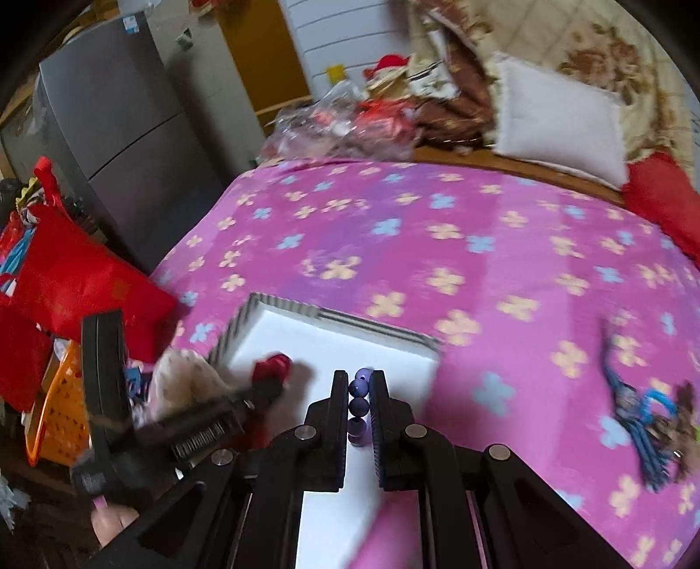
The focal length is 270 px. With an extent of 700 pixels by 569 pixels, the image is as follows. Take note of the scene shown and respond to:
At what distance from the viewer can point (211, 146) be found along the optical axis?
118.0 centimetres

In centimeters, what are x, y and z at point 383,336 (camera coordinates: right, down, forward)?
(2.9, 2.5, 25.2)

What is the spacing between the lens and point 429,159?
0.580 m

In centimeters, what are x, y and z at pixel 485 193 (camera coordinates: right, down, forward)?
(22.6, -19.9, 38.8)

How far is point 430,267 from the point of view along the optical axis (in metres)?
0.316

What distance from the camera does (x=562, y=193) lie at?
0.354m

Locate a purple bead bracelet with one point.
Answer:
(360,405)

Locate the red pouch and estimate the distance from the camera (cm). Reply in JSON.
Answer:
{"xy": [276, 366], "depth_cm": 21.0}

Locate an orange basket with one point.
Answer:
(57, 412)

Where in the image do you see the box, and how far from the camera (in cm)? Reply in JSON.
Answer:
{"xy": [280, 307], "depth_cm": 30.3}

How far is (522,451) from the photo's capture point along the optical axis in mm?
172

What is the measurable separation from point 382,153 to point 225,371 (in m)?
0.588

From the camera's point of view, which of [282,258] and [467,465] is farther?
[282,258]

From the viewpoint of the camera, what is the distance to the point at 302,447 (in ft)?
0.231

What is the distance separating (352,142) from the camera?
632 millimetres

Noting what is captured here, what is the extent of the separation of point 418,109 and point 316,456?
2.624 feet

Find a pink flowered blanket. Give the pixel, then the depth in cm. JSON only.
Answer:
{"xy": [438, 245], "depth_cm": 33.6}

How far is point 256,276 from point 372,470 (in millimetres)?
310

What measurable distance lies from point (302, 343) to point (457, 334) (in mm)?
163

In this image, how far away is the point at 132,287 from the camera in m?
0.271

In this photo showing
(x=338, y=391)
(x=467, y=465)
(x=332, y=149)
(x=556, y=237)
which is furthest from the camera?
(x=332, y=149)

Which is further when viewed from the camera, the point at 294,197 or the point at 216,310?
the point at 294,197
